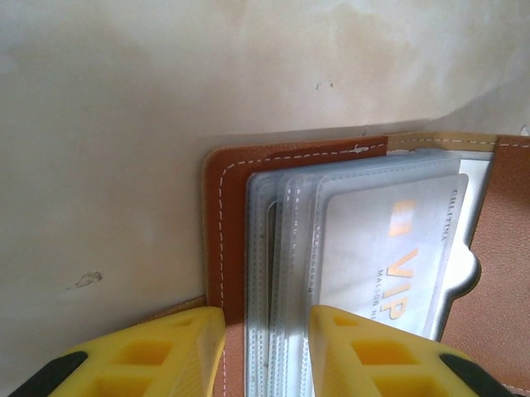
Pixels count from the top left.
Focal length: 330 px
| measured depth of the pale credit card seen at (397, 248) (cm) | 10 |
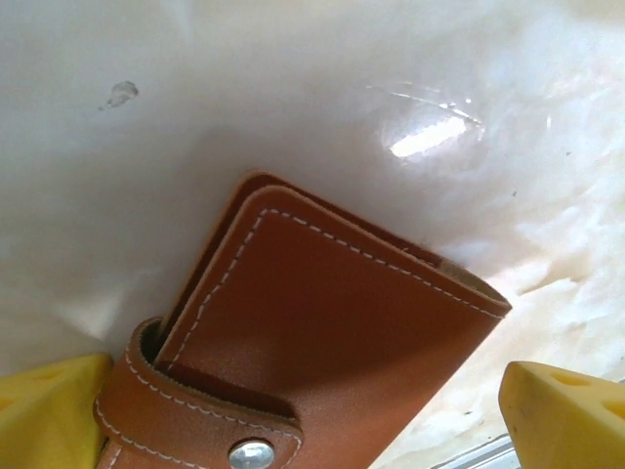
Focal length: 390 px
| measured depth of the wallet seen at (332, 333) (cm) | 8 |
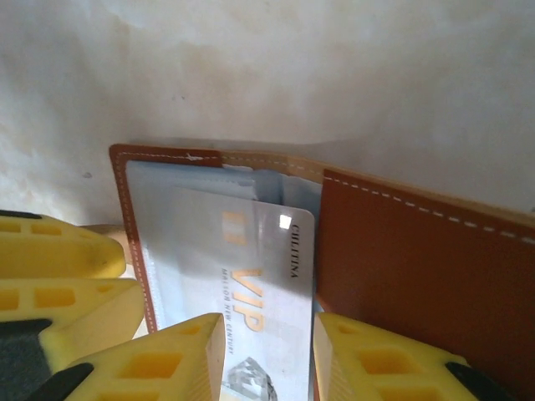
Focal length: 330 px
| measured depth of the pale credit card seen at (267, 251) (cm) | 10 |
